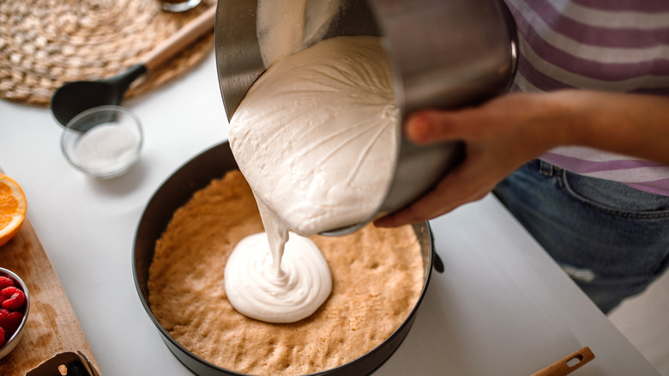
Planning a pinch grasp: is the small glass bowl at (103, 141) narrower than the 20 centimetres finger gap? yes
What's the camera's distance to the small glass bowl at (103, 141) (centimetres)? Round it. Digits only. 64
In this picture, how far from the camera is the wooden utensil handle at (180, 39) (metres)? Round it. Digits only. 0.69
